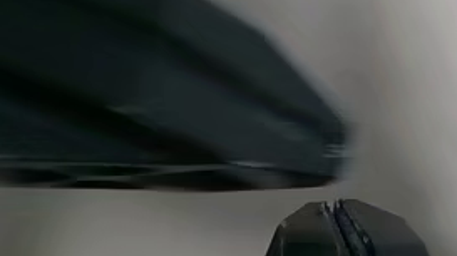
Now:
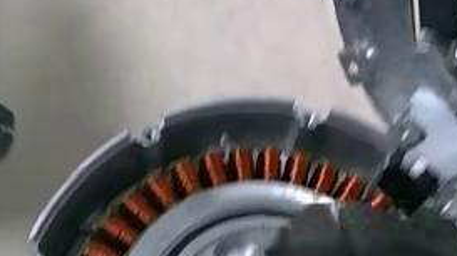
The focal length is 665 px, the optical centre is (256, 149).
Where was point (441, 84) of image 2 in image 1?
out of view
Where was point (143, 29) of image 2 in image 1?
out of view
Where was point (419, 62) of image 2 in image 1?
out of view
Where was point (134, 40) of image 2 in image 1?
out of view
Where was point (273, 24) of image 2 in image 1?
out of view
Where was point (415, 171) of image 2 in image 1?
out of view
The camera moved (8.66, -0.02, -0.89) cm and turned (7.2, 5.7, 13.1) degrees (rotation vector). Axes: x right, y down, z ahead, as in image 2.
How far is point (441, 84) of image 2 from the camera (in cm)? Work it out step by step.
Match in image 1: out of view, so can't triangulate
Depth: about 12.8 cm
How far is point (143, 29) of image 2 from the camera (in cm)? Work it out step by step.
Match in image 1: out of view, so can't triangulate
Depth: about 18.3 cm
